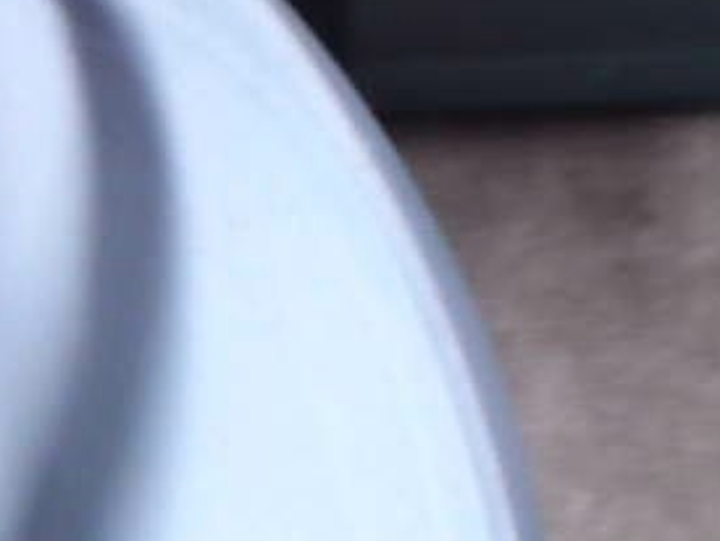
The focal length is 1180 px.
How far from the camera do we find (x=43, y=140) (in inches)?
7.04

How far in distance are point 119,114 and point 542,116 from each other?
0.126m

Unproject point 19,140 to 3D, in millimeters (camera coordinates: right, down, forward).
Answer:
(-47, -18, 182)

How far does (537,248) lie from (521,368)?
28 mm

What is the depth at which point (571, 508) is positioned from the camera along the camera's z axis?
25.7 cm

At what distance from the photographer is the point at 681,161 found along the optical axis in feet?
0.810

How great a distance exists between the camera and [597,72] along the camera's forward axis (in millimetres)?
257

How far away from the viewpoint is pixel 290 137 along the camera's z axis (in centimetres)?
14.4

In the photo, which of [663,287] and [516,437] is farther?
[663,287]

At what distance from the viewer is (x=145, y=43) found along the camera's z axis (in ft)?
0.519

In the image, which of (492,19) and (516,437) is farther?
(492,19)

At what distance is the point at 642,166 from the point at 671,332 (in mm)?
36

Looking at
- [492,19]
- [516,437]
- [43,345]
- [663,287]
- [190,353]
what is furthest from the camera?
[492,19]

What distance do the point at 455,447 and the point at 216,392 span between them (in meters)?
0.043

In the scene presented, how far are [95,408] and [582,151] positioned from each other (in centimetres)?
12.7

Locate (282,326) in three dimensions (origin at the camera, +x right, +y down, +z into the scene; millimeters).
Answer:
(-10, 7, 154)

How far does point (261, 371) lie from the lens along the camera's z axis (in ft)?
0.522

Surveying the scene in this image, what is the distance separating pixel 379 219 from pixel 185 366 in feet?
0.210

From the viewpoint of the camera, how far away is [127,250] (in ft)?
0.569

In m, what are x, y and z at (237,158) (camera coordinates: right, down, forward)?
(-0.015, -0.014, 0.153)

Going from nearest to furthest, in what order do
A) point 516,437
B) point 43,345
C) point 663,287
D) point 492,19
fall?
1. point 516,437
2. point 43,345
3. point 663,287
4. point 492,19

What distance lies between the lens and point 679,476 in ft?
0.791

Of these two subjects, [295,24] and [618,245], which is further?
[618,245]
